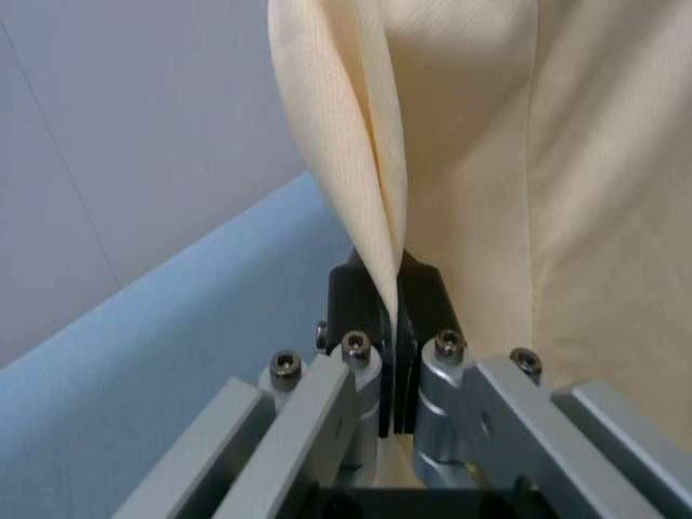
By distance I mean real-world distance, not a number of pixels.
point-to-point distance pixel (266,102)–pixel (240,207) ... 13 centimetres.
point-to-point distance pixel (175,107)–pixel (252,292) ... 22 centimetres.
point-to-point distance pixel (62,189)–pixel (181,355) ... 19 centimetres.
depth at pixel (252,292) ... 43 centimetres.
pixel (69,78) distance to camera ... 38 centimetres.
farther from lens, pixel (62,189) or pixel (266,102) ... Pixel (266,102).
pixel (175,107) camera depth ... 46 centimetres.
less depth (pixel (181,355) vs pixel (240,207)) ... Pixel (181,355).
